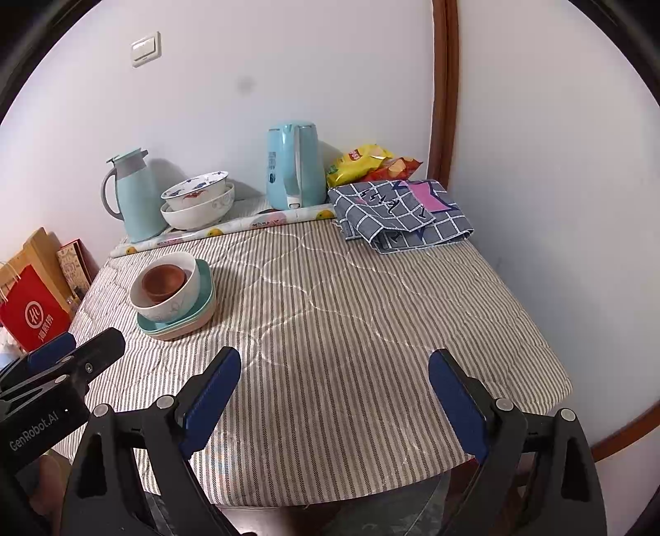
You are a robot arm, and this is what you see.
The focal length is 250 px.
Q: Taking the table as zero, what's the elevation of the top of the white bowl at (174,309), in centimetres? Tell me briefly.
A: Its top is 6.9 cm up.
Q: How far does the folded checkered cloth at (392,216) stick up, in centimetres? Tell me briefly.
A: It stands 7.4 cm high.
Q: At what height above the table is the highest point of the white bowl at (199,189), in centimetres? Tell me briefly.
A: Its top is 11.1 cm up.
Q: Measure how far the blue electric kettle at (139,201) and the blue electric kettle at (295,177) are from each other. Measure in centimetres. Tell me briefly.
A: It's about 41.2 cm.
